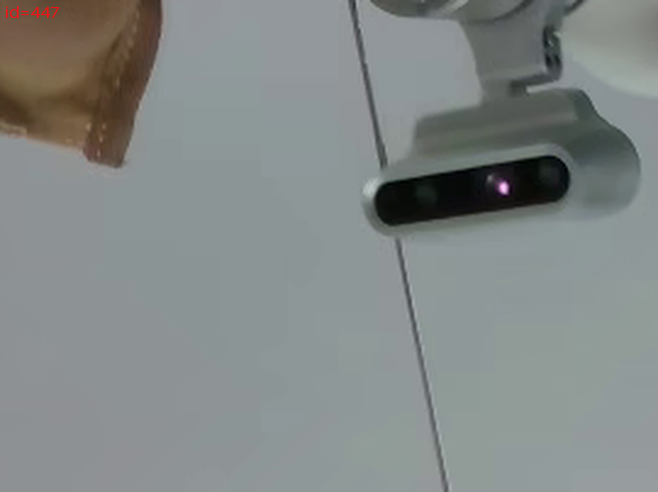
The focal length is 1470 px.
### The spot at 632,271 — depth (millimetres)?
880

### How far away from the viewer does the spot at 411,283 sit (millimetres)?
909

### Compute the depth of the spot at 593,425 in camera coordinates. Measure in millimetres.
881

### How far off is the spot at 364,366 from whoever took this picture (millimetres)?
914

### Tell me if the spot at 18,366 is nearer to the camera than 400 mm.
No.

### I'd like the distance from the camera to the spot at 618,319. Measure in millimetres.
881

